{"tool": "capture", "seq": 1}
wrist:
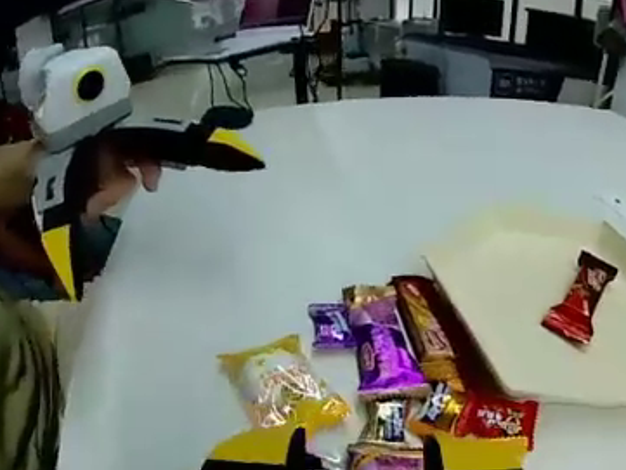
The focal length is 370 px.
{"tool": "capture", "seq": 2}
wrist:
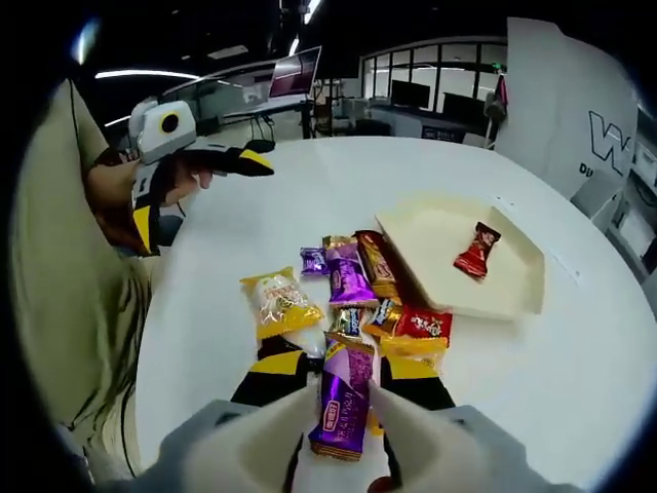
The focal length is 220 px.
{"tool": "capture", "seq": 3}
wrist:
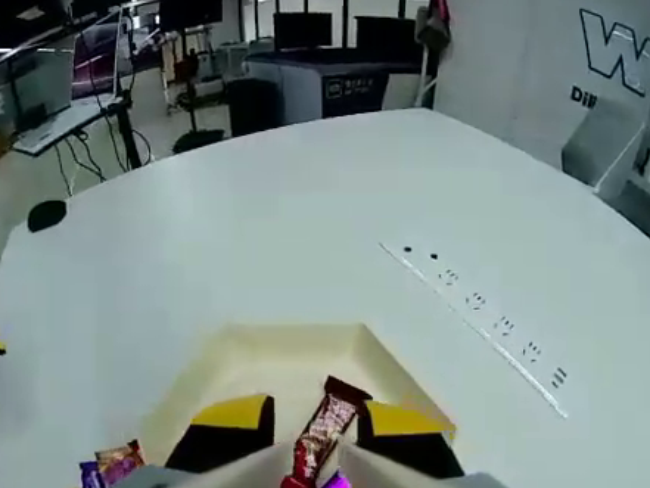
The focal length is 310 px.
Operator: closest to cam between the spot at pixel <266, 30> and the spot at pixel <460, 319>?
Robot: the spot at pixel <460, 319>
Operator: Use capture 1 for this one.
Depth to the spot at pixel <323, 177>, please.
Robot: ~41.8 cm
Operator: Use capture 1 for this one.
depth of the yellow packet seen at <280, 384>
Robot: ~18.5 cm
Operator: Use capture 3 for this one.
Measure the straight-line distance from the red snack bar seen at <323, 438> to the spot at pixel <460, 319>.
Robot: ~18.1 cm
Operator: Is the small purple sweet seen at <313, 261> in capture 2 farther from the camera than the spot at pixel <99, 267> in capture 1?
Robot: no
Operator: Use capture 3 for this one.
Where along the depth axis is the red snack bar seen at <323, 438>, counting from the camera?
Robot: ~18.0 cm
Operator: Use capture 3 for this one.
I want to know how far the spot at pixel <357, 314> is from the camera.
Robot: ~29.0 cm
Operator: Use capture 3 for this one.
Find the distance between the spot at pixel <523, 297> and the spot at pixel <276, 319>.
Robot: ~28.1 cm
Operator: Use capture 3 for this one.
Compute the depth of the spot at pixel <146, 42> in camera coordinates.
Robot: ~322.6 cm
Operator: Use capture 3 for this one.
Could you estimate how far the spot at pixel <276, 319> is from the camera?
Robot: ~28.2 cm
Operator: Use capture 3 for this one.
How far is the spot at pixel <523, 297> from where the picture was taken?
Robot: ~30.8 cm
